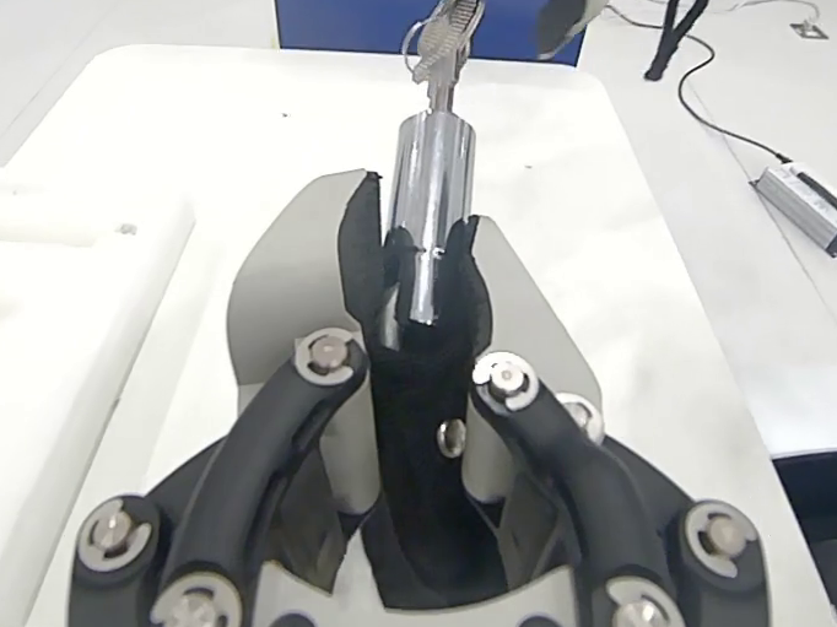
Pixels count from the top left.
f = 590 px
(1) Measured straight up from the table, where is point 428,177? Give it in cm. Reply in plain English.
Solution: Relative to the table, the height of point 428,177 is 25.8 centimetres.
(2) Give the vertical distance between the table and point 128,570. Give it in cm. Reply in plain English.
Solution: Relative to the table, the height of point 128,570 is 26.1 centimetres.
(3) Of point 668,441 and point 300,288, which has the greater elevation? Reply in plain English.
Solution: Of point 668,441 and point 300,288, point 300,288 is higher.
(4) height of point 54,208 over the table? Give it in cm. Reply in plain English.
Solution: Point 54,208 is 3.3 centimetres above the table.
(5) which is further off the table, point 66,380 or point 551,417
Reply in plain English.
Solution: The one that's higher is point 551,417.
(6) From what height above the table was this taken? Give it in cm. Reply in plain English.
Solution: The lens's height over the table is 33.7 centimetres.
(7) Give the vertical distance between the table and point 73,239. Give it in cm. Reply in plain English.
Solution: Point 73,239 is 3.0 centimetres above the table.
